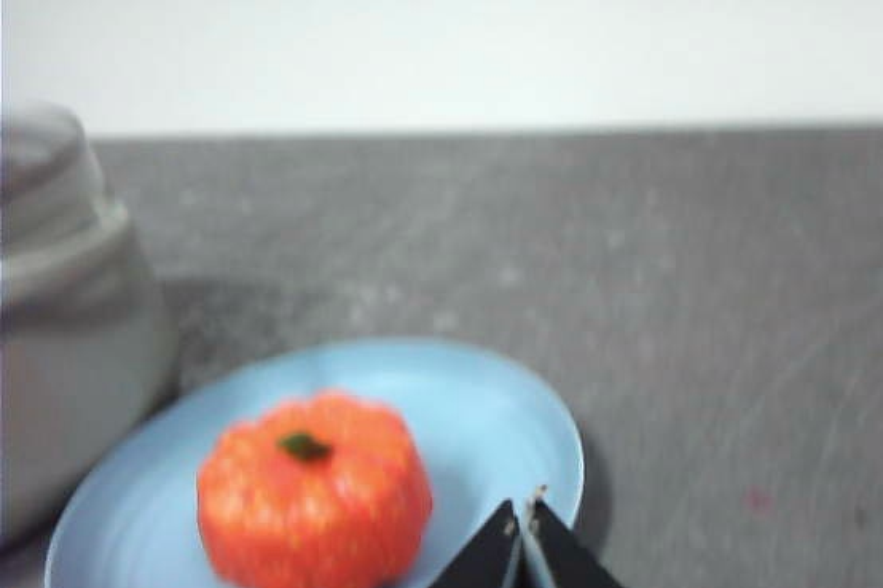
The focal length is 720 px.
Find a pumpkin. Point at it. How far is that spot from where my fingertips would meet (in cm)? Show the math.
Where the fingertips would meet: pixel (522, 519), depth ≈ 13.4 cm
Pumpkin: pixel (313, 490), depth ≈ 23.0 cm
Forward = object depth − fingertip depth = 23.0 − 13.4 = 9.6 cm
Right of the fingertips ≈ -6.7 cm
Down from the fingertips ≈ 0.9 cm
Distance = √(forward² + right² + down²) = √(9.6² + (-6.7)² + 0.9²) = 11.7 cm
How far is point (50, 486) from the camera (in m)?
0.283
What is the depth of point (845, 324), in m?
0.383
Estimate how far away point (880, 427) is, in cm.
31.3
